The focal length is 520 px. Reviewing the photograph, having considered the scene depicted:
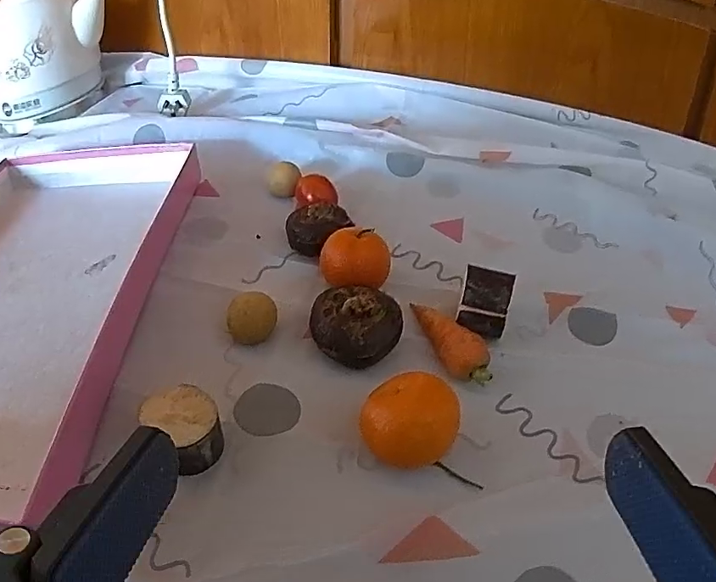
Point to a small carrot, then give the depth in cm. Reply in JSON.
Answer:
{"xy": [450, 341], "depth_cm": 25.0}

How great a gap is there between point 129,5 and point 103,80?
100 mm

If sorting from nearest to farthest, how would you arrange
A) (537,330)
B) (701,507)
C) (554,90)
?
(701,507) → (537,330) → (554,90)

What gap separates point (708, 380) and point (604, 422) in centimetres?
7.9

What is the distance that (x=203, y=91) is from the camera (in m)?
0.534

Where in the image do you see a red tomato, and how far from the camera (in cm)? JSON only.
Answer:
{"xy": [315, 190], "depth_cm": 34.3}

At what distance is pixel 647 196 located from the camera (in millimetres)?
366

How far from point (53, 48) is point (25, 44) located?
3.3 cm

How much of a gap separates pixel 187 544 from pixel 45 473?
0.061 m

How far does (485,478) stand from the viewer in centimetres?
20.7

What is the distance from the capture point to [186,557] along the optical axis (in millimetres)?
172

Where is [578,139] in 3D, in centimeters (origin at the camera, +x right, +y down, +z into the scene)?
(20.1, -13.9, 43.5)

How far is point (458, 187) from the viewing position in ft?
1.267

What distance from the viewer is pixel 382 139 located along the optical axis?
1.334 ft

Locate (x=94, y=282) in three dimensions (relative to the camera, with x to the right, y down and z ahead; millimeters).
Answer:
(-159, -4, 286)

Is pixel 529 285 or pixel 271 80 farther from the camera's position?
pixel 271 80

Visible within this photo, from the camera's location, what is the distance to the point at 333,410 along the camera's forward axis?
0.233 meters

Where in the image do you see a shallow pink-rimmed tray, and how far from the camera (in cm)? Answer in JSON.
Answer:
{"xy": [148, 269], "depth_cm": 27.8}

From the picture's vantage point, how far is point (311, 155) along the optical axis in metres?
0.409

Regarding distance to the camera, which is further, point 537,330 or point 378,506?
point 537,330
